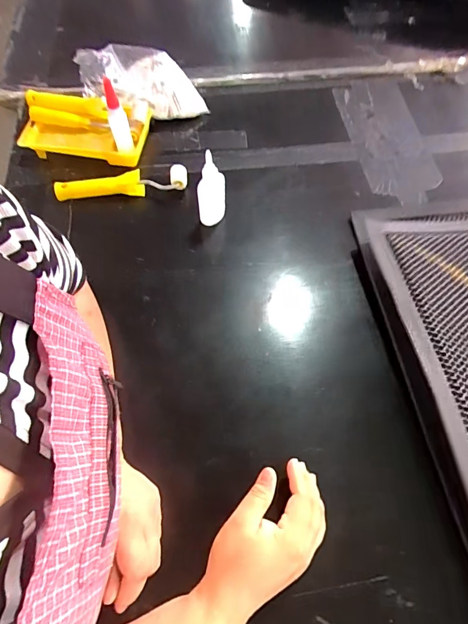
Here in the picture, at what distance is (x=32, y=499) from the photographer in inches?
9.86

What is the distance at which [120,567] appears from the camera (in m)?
0.31

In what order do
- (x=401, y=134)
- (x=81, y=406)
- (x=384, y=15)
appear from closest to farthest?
1. (x=81, y=406)
2. (x=401, y=134)
3. (x=384, y=15)

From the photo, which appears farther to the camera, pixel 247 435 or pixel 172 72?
pixel 172 72

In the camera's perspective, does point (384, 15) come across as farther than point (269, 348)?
Yes

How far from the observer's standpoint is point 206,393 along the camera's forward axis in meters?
0.47

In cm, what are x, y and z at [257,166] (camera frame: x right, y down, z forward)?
(4.1, -25.1, 64.5)

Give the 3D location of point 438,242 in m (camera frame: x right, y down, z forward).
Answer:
(0.291, -0.098, 0.531)

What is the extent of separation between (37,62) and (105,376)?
84.9 centimetres

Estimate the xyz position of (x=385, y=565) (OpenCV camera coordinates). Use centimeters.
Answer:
(15.5, 25.9, 38.3)

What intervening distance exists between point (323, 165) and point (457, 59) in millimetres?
391

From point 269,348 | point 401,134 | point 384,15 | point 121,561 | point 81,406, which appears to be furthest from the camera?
point 384,15

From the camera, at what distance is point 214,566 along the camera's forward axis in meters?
0.33

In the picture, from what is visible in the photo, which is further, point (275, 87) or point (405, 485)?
point (275, 87)

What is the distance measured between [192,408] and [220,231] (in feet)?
0.88

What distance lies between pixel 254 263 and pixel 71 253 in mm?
251

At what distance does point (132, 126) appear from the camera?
2.108ft

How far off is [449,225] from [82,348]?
0.53m

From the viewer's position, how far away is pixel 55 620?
8.88 inches

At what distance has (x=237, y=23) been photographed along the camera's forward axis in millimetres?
1086

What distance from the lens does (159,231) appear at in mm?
566

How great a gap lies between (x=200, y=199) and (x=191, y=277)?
0.11m

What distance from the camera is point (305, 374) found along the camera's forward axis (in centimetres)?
47.6
